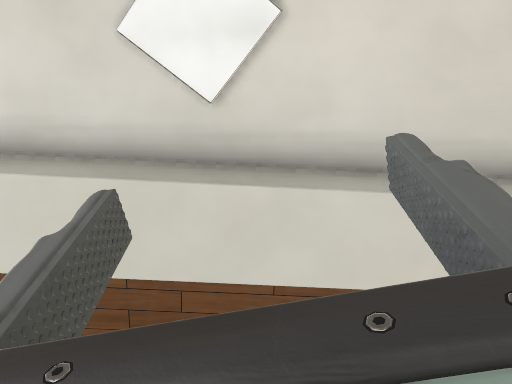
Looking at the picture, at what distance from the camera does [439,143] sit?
416 millimetres

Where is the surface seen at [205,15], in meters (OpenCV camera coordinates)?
(-0.041, -0.145, 0.368)

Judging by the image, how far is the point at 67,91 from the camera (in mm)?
398

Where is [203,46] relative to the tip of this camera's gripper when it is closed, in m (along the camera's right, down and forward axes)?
(-0.043, -0.121, 0.192)

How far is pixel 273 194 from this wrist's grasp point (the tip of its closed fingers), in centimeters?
19.7

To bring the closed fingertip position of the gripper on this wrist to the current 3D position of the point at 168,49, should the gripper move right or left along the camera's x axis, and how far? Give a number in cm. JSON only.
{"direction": "left", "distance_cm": 7.2}

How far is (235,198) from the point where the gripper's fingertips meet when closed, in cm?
19.8

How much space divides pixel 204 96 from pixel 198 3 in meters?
0.075

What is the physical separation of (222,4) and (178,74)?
6.8 cm

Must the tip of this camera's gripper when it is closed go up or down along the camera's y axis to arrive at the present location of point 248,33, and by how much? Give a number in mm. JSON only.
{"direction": "up", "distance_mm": 131}

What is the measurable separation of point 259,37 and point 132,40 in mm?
106

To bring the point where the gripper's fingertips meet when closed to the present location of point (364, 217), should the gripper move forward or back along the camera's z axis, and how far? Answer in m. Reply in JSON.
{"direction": "forward", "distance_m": 0.204}

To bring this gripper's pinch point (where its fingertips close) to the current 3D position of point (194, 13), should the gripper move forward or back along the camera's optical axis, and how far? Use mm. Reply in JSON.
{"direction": "forward", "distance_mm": 182}

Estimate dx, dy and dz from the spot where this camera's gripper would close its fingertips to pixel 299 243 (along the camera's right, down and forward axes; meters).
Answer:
(0.040, 0.047, 0.214)

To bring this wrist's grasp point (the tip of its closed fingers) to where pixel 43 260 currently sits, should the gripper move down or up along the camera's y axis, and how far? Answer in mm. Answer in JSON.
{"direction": "down", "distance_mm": 21}

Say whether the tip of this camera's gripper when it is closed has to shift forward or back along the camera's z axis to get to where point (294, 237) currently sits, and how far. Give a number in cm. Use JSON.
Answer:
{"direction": "forward", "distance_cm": 21.2}

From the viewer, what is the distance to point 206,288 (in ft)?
5.025

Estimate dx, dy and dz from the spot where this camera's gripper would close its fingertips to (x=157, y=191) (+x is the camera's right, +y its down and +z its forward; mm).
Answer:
(-82, 1, 195)

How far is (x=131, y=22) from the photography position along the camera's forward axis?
37.0 centimetres

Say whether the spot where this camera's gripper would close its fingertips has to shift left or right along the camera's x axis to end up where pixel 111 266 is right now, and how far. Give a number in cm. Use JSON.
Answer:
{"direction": "left", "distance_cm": 5.2}
